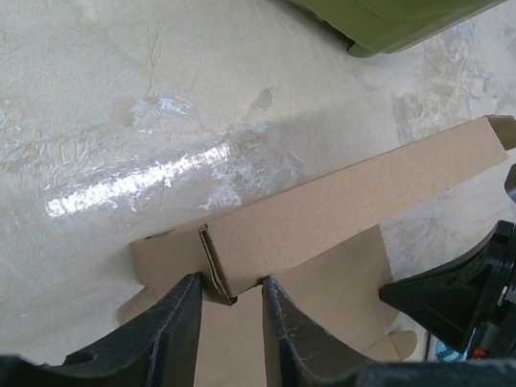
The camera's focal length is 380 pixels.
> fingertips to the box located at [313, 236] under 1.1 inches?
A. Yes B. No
B
